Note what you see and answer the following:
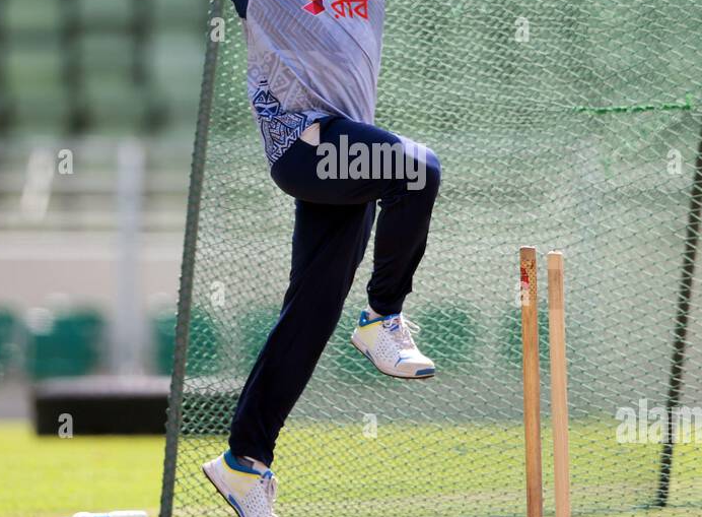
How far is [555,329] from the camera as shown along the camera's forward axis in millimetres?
4177

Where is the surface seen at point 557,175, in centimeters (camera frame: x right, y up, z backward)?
(78, 31, -568)

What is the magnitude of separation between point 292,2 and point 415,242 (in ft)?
2.43

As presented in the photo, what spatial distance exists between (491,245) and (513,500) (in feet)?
3.15

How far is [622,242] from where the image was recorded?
19.1 ft

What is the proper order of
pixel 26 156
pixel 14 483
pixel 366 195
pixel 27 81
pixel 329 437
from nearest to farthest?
pixel 366 195, pixel 329 437, pixel 14 483, pixel 26 156, pixel 27 81

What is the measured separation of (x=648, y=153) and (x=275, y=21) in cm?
207

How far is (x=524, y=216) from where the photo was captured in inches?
226

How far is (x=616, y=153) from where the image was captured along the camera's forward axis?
5.68 meters

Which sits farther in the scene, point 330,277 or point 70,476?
point 70,476

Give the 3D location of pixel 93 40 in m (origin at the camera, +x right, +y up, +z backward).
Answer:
(-3.13, 2.65, -18.41)

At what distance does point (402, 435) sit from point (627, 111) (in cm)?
149

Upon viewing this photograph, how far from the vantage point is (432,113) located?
5.81 m

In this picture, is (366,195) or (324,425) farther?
(324,425)

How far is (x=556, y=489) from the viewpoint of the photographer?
417 cm

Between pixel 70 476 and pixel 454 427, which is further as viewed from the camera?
pixel 70 476

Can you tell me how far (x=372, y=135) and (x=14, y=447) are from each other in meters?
6.29

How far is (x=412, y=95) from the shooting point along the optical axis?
5789 mm

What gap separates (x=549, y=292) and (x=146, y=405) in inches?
214

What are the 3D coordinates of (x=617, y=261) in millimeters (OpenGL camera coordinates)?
(1027, -12, -5834)

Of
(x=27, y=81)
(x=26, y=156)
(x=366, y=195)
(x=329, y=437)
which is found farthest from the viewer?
(x=27, y=81)

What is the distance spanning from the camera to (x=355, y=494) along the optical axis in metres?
5.59

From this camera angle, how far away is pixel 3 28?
18.3 metres
